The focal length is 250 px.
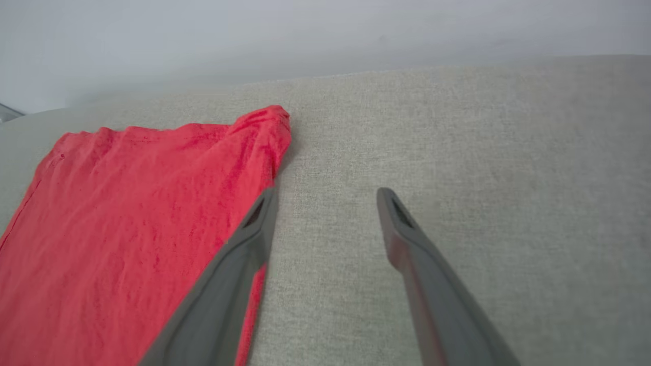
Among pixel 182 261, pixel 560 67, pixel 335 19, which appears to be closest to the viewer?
pixel 182 261

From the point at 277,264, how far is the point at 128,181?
18.8 centimetres

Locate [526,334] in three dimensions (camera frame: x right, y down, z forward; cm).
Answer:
(12.1, 9.2, 14.1)

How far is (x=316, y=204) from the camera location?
0.200m

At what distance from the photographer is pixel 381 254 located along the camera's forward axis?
0.174 m

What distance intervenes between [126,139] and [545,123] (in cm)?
41.4

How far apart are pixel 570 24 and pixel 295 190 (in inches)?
16.59

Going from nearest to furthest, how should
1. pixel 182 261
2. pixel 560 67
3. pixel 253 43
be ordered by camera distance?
pixel 182 261, pixel 560 67, pixel 253 43

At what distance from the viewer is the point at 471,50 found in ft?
1.182

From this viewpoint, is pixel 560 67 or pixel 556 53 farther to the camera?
pixel 556 53

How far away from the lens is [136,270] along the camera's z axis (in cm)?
19.8

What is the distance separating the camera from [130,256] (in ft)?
0.675

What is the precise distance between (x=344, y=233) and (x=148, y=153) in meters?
0.226

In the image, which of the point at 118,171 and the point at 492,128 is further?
the point at 118,171

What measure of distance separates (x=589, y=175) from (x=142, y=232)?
361 millimetres

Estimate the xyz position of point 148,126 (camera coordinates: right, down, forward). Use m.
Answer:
(-0.211, -0.065, 0.294)

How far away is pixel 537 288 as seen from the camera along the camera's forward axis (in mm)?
149

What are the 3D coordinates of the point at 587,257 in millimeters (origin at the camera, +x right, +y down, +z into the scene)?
(170, 50, 151)

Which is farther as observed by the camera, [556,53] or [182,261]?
[556,53]

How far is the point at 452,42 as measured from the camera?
0.355 meters

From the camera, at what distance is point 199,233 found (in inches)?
8.03

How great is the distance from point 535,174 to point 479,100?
79mm

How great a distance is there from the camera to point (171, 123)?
11.27 inches
